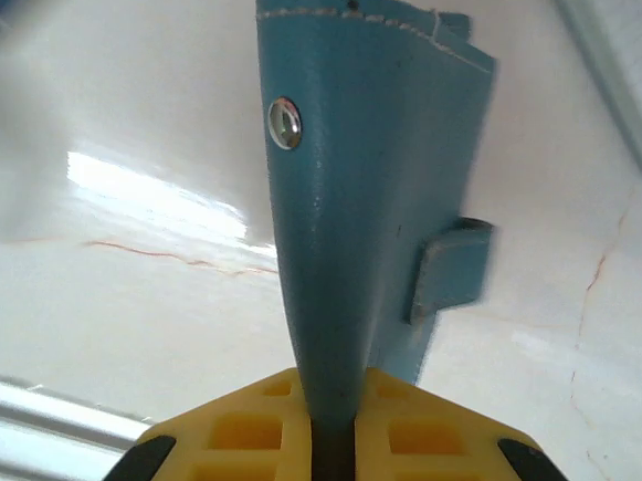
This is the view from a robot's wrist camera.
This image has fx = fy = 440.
How far is it from the spot at pixel [144, 447] over to the teal leather notebook cover @ [365, 169] (centimeters)? Format: JSON
=> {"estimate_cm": 5.0}
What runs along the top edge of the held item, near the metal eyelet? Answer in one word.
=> Stitching
What's the distance from my viewpoint to the spot at pixel [604, 343] (centimeters)? Format: JSON
=> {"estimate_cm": 15.7}
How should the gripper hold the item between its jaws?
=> Grip it firmly enough that it doesn't slip, but gently enough not to crease or mark it.
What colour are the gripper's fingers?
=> Yellow-orange
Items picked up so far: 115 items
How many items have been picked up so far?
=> So far, 115 items have been picked up.
